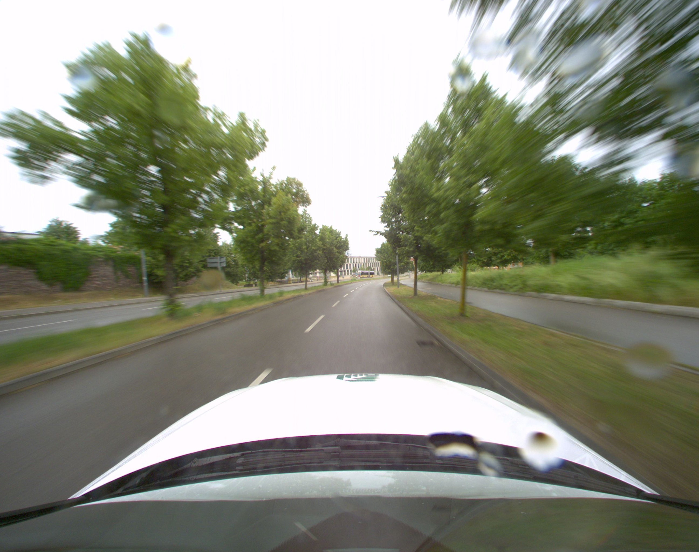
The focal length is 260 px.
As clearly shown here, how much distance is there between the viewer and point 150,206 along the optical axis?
7.68m

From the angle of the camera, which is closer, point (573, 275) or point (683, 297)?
point (683, 297)

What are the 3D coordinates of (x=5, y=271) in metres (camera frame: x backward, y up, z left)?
(-15.02, 0.20, 20.02)

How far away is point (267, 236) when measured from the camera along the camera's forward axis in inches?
613

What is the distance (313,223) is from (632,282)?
74.9ft

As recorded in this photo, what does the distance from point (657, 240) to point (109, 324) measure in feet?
38.7

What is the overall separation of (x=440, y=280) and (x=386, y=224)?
18707mm

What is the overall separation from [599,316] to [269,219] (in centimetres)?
1446

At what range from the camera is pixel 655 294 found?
749 cm

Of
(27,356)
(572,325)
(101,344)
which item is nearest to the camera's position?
(27,356)

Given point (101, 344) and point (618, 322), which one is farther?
point (618, 322)

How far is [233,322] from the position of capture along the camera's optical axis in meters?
8.67

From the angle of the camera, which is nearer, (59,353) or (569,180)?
(569,180)

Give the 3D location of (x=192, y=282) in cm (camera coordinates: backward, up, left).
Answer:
(-3122, -98, 1934)

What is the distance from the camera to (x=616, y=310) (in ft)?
24.6

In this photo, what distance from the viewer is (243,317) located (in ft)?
32.5

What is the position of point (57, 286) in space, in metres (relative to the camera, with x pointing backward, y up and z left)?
(-17.44, -0.80, 19.77)

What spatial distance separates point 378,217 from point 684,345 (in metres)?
12.1

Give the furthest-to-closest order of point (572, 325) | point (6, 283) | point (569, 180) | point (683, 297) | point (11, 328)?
point (6, 283) → point (11, 328) → point (683, 297) → point (572, 325) → point (569, 180)

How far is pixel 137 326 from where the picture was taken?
7288 millimetres

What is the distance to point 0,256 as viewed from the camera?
14685 mm

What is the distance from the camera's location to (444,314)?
27.5ft

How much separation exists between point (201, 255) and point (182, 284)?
22734 mm
